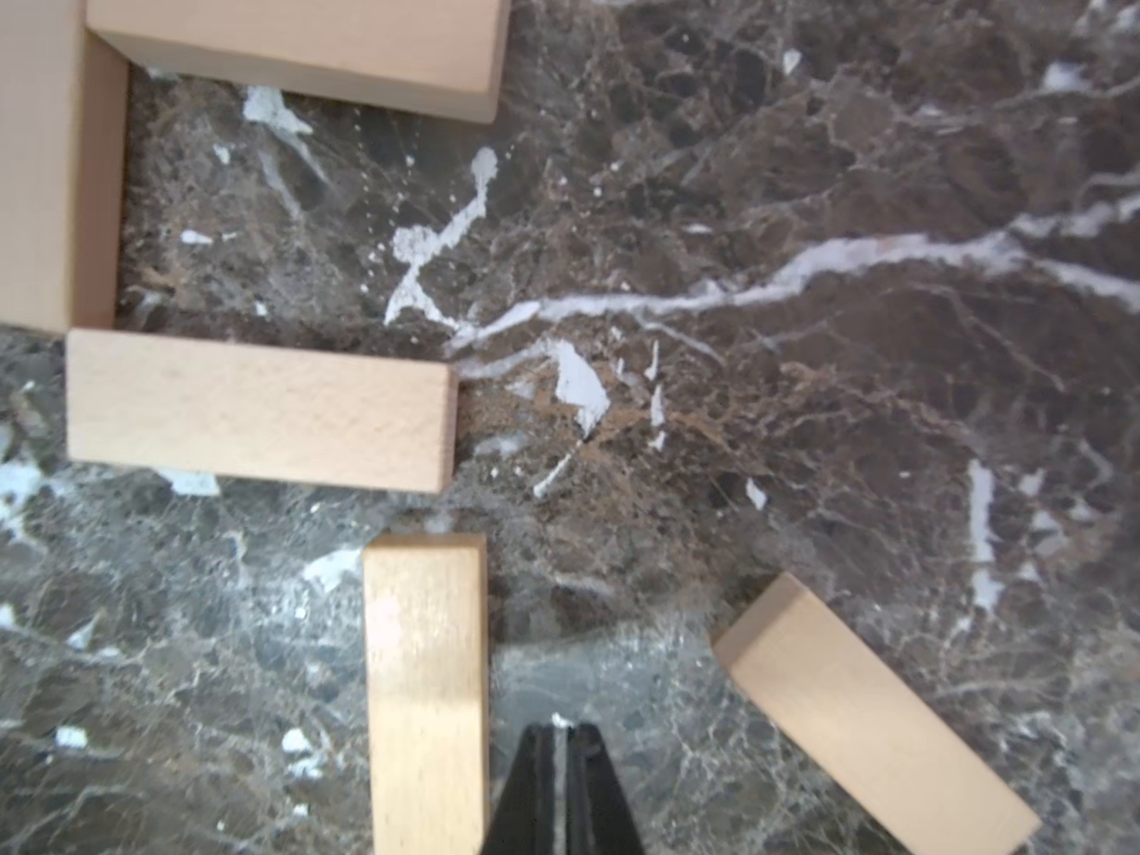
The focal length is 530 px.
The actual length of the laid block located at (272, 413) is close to 9.1 centimeters.
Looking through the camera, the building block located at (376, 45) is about 11.5 centimeters away.
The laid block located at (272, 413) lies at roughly 12.4 centimeters from the camera.
